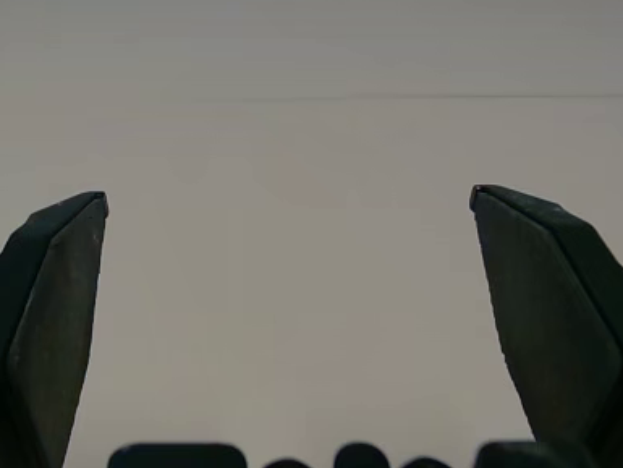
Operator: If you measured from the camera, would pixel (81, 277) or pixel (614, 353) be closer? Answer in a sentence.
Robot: In this photo, of pixel (81, 277) and pixel (614, 353), the one closer to the camera is pixel (614, 353).
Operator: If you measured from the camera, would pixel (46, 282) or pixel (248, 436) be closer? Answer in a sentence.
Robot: In this photo, of pixel (46, 282) and pixel (248, 436), the one closer to the camera is pixel (46, 282).
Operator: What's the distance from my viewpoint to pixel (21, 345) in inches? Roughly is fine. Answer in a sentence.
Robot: Pixel (21, 345) appears at a camera distance of 3 inches.
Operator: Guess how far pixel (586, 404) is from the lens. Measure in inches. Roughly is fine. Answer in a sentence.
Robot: From the look of it, pixel (586, 404) is 3 inches from the camera.
